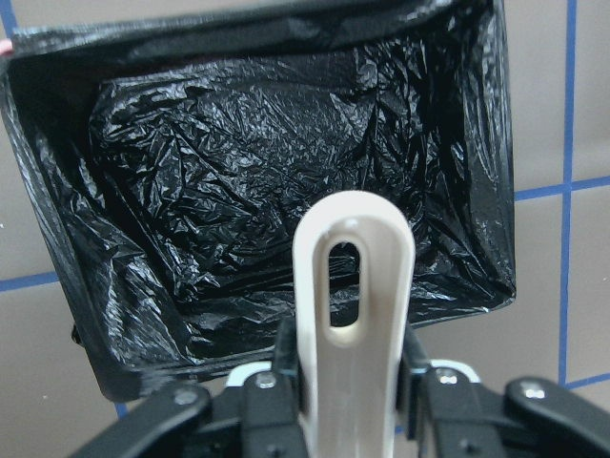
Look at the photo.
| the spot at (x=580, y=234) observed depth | 18.4 inches |
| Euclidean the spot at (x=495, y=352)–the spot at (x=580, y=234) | 6.1 inches |
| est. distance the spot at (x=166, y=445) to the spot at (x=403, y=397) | 2.7 inches |
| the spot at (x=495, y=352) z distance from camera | 19.2 inches |
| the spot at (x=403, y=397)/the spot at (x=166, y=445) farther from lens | The spot at (x=403, y=397) |
